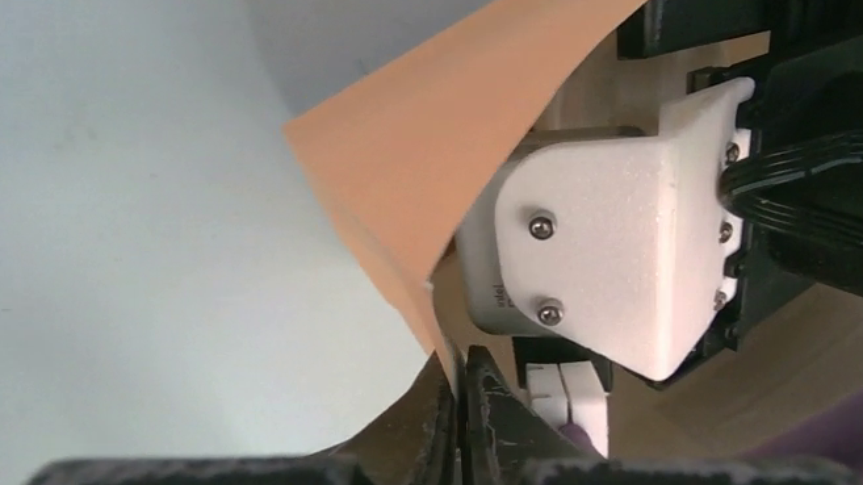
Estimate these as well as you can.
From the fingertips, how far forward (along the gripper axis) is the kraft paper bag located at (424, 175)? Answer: 1.4 cm
